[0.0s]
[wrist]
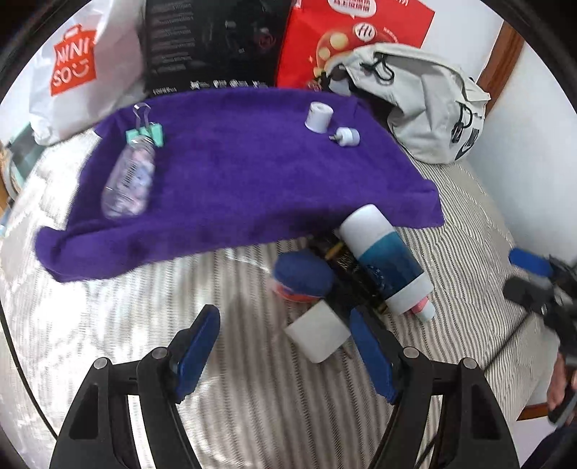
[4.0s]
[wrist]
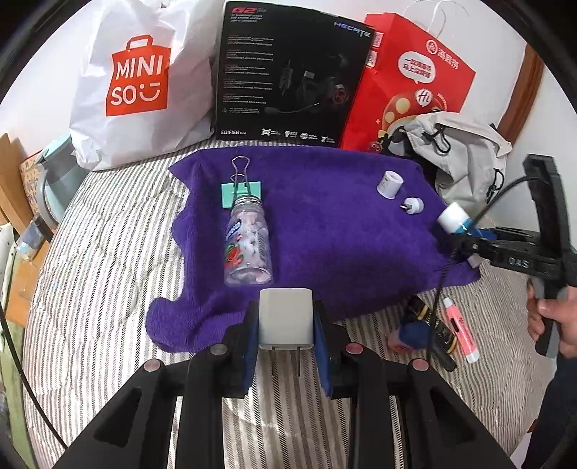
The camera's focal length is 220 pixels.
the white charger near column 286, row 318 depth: 101 millimetres
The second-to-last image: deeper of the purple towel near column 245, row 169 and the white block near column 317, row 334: the purple towel
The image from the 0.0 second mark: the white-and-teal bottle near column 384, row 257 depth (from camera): 132 millimetres
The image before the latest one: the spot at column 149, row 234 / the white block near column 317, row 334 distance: 116 millimetres
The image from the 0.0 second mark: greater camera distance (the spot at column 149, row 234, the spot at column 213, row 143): the spot at column 213, row 143
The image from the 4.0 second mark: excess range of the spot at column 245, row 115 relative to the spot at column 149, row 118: 87 millimetres
